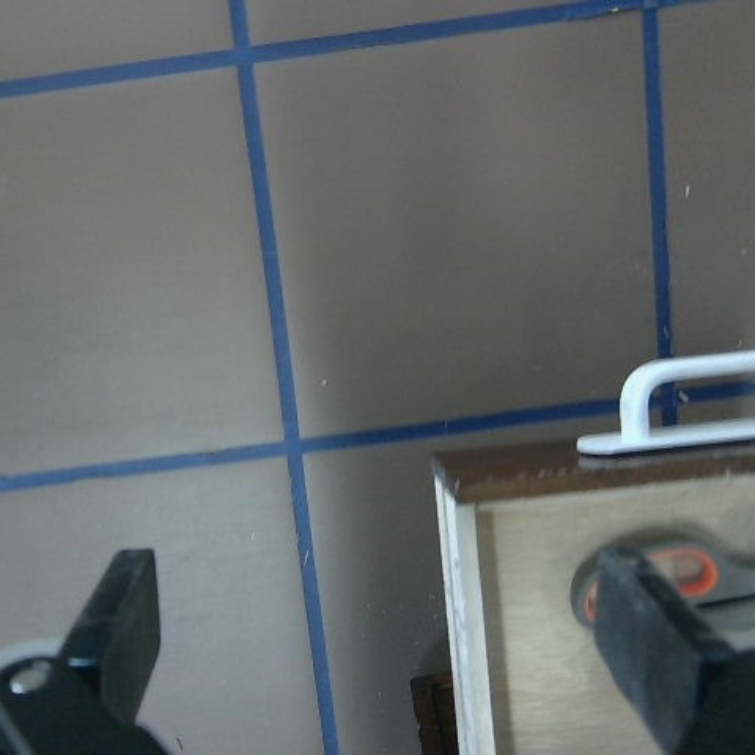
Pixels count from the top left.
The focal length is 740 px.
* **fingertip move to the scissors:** right by 18 cm; down by 11 cm; forward by 18 cm
